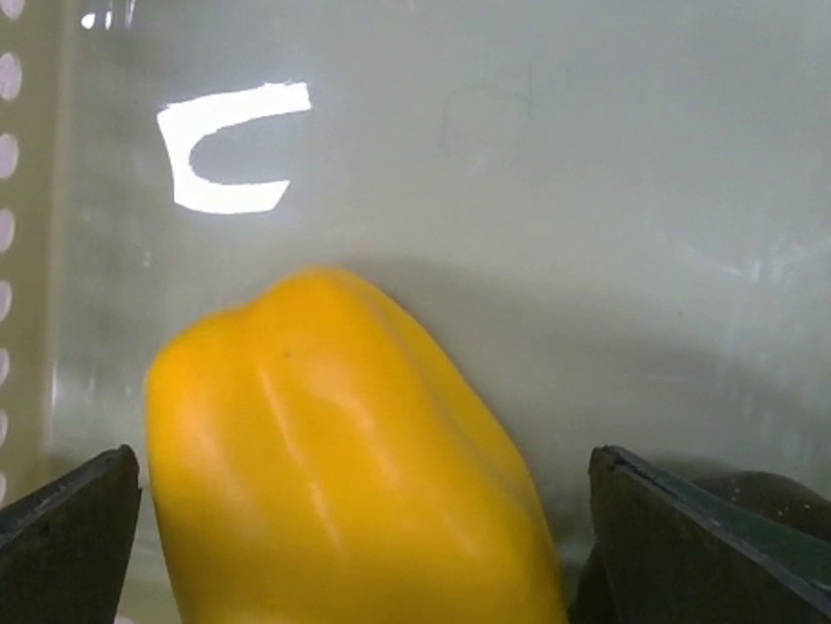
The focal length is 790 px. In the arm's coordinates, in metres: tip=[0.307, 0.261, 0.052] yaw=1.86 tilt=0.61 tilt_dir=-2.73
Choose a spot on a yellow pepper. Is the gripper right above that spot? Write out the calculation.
Yellow pepper: pixel (356, 539)
Going straight down, the gripper lands at: (363, 472)
Gap right in the image ≈ 0.002 m
Gap up in the image ≈ 0.002 m
Image right, in the arm's axes = (cos(yaw), sin(yaw)) = (cos(1.86), sin(1.86)) = (-0.285, 0.958)
Image up, in the arm's axes = (-sin(yaw), cos(yaw)) = (-0.958, -0.285)
Move = gap right · image right + gap up · image up = 0.002 · (-0.285, 0.958) + 0.002 · (-0.958, -0.285) = (-0.002, 0.001) m
New position = tip + move = (0.307, 0.261) + (-0.002, 0.001) = (0.305, 0.262) m
Length of the move = √((-0.002)² + 0.001²) = 0.002 m
Lined up (within 0.02 m)? 0.002 < 0.02, so yes
